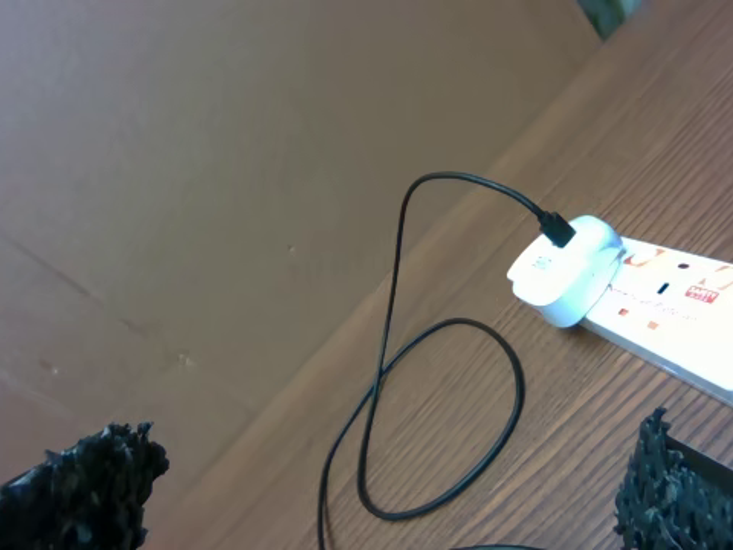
How much jaw opening does the white adapter require?
(A) 37mm (B) 66mm (C) 21mm
=> B
Give me the range from the camera to the socket.
(A) 466mm (B) 242mm (C) 125mm
=> B
From this vantage point, how far off is the white adapter?
(A) 143mm (B) 299mm (C) 69mm (D) 33mm
=> B
